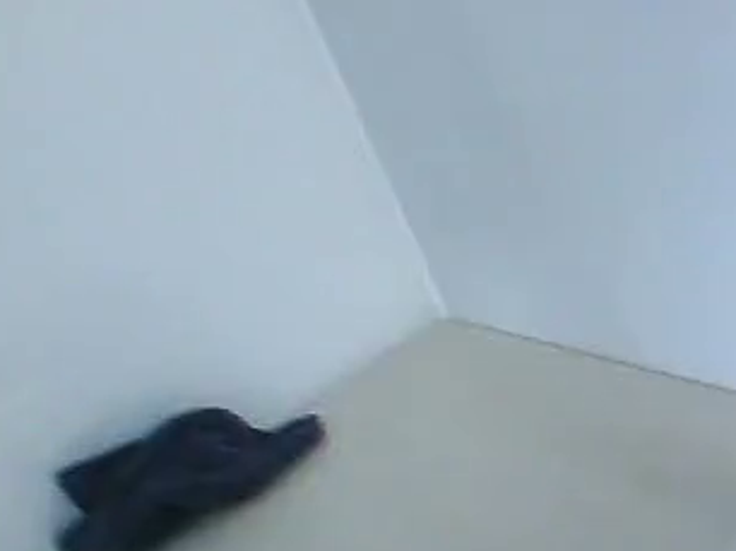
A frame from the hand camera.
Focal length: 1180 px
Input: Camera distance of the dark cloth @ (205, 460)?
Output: 863 mm
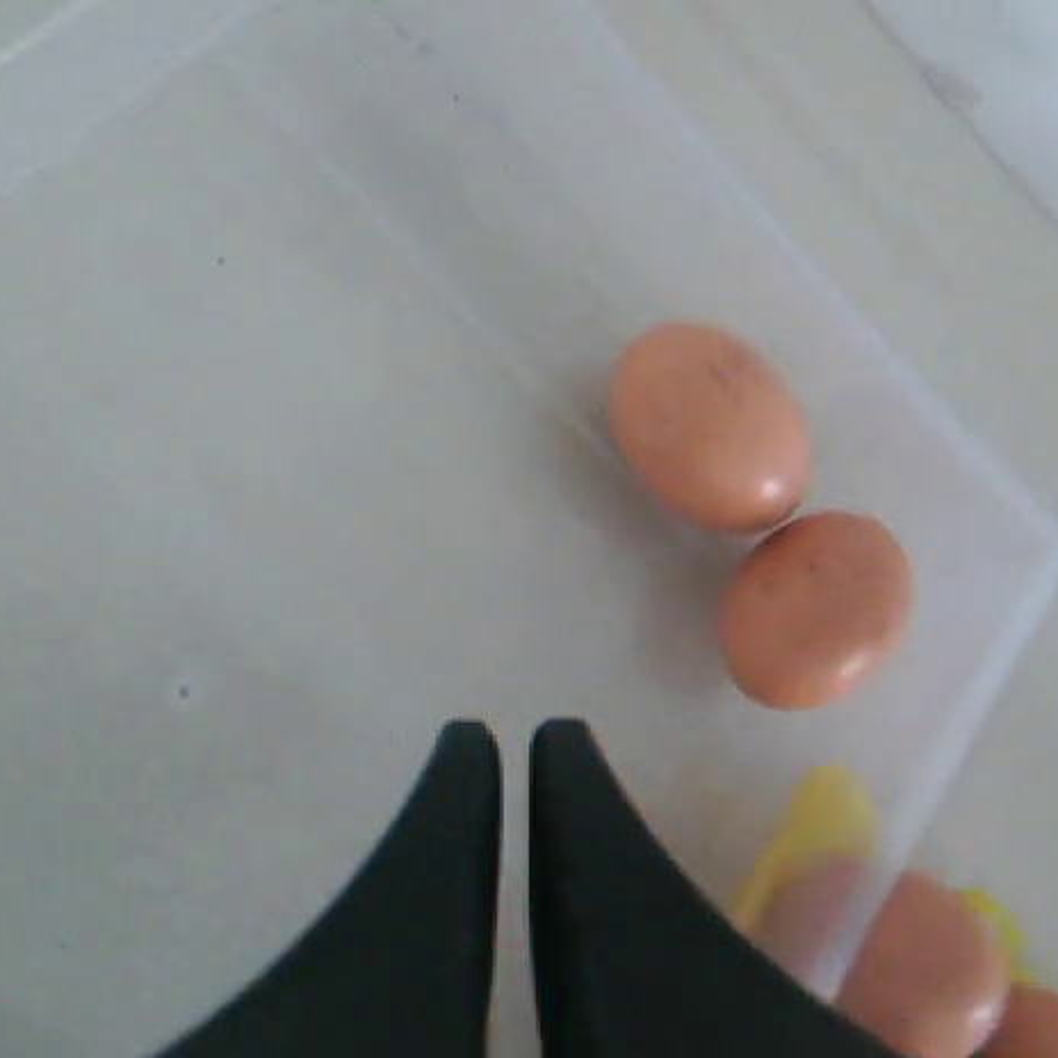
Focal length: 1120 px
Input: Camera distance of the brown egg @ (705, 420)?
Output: 259 mm
